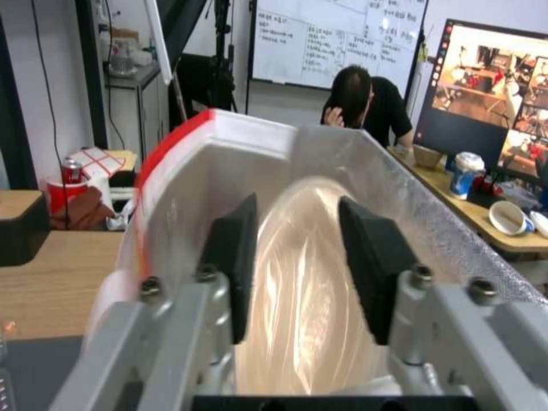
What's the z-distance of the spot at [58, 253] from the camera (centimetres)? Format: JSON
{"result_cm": 57.5}

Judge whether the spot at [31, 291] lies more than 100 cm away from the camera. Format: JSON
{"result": false}

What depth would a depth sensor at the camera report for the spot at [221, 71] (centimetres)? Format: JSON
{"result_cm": 182.8}

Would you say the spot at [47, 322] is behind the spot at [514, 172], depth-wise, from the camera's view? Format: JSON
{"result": false}

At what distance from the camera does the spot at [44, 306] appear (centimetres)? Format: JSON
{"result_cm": 47.6}

